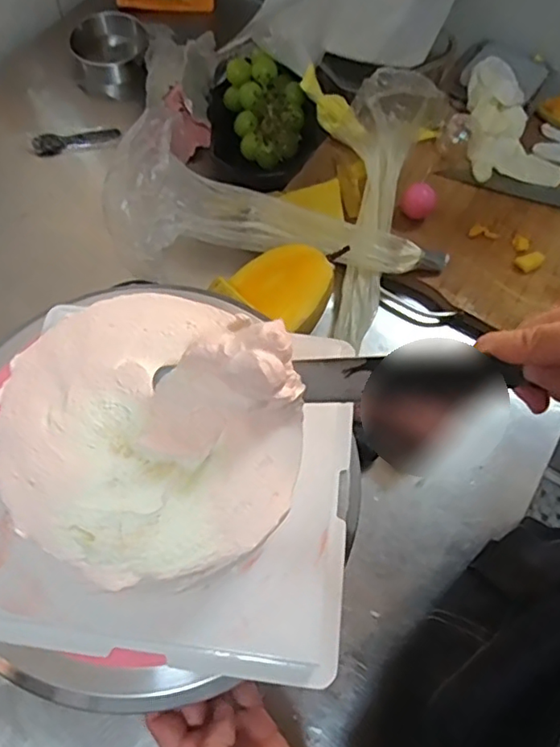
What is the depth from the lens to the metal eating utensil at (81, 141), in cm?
68.0
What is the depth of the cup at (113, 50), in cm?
74.6
